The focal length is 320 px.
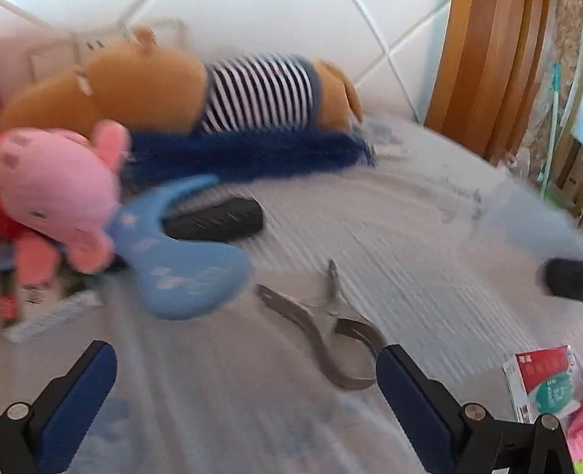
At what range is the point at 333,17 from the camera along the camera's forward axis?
517mm

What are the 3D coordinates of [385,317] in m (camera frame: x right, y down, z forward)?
(0.078, 0.064, 0.244)

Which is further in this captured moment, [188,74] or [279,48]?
[279,48]

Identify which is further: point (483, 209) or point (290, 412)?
point (483, 209)

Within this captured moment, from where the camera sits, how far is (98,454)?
12.9cm

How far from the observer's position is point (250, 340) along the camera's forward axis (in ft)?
0.69

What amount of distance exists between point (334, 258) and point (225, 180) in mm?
151

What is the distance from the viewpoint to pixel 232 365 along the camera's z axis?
19.5 centimetres

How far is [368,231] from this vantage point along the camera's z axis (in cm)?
32.1

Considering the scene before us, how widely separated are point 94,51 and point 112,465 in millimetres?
532

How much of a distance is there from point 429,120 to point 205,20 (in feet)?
1.91

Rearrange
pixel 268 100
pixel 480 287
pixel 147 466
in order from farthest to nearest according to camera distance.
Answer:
1. pixel 268 100
2. pixel 480 287
3. pixel 147 466

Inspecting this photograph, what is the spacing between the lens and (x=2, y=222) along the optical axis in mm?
183

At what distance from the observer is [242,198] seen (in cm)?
29.1

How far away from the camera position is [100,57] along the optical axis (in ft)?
0.89

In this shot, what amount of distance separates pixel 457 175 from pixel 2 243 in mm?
628

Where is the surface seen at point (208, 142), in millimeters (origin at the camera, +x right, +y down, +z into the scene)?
(-91, -109, 338)

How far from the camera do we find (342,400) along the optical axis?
0.616 ft

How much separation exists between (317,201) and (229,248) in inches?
8.01

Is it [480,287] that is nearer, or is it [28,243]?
[28,243]

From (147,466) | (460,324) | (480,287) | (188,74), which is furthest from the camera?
(188,74)

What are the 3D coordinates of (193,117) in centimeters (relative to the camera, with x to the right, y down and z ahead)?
(-11.1, -14.2, 33.6)

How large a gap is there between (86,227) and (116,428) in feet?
0.45
